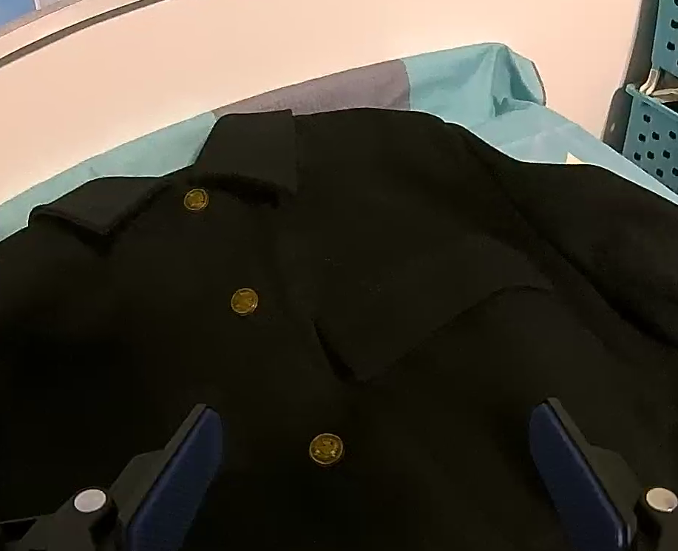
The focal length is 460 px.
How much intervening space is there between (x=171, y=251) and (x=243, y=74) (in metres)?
0.15

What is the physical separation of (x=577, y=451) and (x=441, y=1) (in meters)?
0.38

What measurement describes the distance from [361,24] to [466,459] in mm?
314

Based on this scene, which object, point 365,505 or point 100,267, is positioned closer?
point 365,505

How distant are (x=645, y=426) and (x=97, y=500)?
198mm

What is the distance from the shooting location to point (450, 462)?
16.2 centimetres

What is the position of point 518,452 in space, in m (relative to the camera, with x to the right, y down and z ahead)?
(0.070, 0.070, 0.161)

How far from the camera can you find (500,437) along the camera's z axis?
16.5 cm

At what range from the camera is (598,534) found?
64mm

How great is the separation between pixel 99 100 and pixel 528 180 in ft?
0.90

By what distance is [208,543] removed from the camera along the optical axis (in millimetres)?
145

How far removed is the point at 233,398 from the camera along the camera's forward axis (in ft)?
0.61

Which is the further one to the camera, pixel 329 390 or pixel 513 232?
pixel 513 232

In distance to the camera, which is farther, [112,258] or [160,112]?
[160,112]

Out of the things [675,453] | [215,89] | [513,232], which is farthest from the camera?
[215,89]

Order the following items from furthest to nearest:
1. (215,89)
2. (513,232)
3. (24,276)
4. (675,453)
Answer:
(215,89), (513,232), (24,276), (675,453)

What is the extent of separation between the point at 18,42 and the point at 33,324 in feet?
0.55

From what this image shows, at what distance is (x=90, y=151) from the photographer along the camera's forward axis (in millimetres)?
272

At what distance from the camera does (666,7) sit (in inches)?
18.29

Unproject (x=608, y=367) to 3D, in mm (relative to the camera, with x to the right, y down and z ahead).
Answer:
(121, 41, 178)

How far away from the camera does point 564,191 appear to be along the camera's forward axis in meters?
0.24

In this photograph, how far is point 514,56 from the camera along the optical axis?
408mm

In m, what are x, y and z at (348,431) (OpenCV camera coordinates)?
(0.003, 0.062, 0.174)
